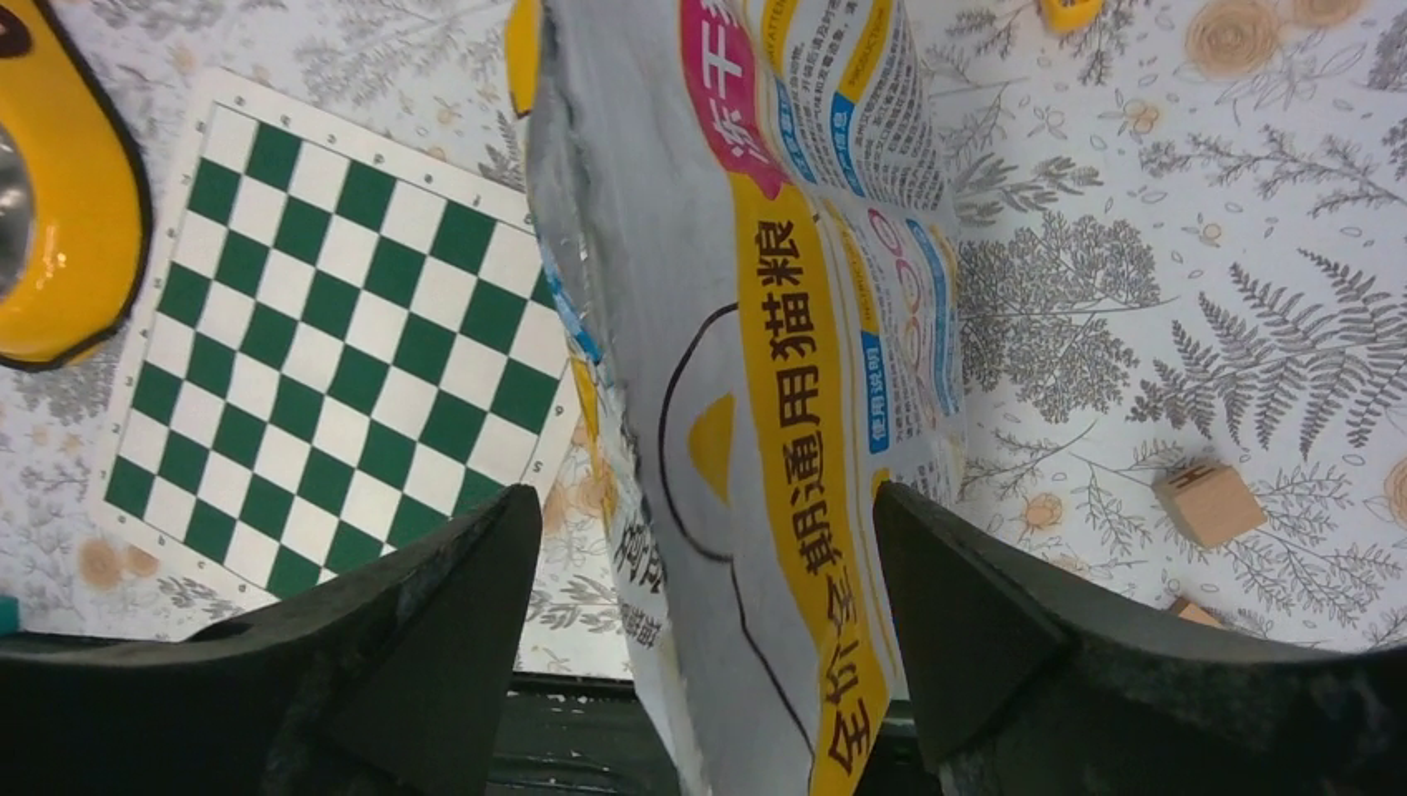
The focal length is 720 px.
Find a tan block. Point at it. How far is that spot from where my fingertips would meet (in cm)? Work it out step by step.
Where the fingertips would meet: at (706, 494), depth ~ 14.9 cm
Tan block: at (1203, 496), depth ~ 33.6 cm
Forward = object depth - fingertip depth = 33.6 - 14.9 = 18.7 cm
Right of the fingertips ~ 23.4 cm
Down from the fingertips ~ 2.4 cm
Straight-line distance = sqrt(forward**2 + right**2 + down**2) = sqrt(18.7**2 + 23.4**2 + 2.4**2) = 30.1 cm
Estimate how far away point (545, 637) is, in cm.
44.9
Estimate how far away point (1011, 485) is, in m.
0.382
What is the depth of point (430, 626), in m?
0.093
